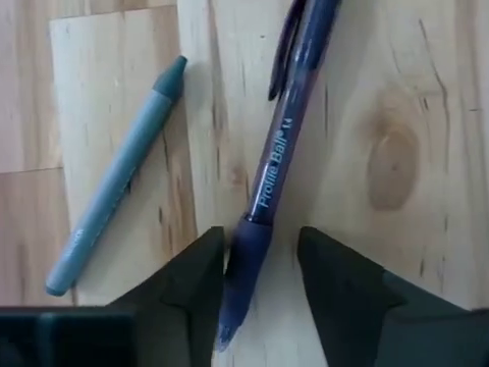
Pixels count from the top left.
The side of the image the dark purple pen at (311, 36) must move toward to reach the grey-blue crayon at (166, 93) is the left.
In this shot, the vertical image direction of the dark purple pen at (311, 36) with respect to the grey-blue crayon at (166, 93) is up.
